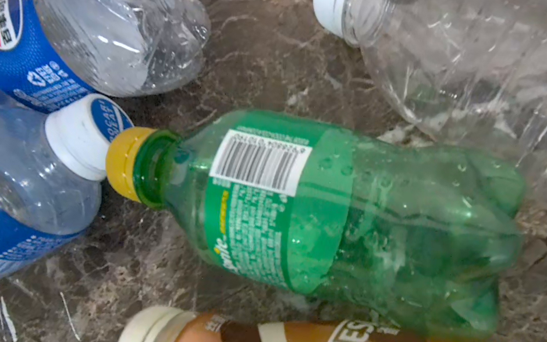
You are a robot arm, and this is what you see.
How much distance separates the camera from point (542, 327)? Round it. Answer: Maybe 13 centimetres.
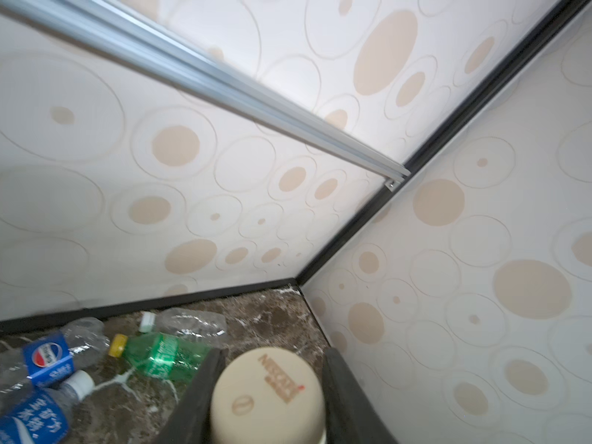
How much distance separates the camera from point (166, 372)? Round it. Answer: Maybe 37 centimetres.
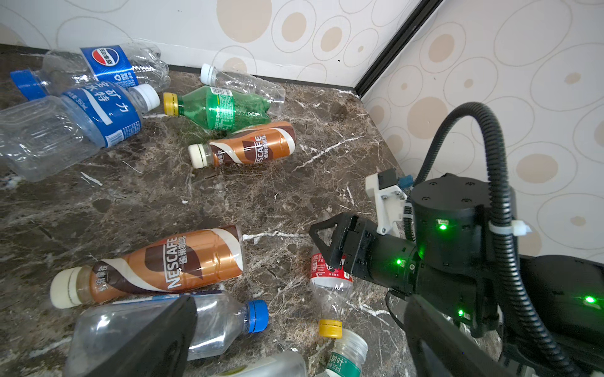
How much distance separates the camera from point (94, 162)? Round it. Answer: Maybe 26 centimetres.
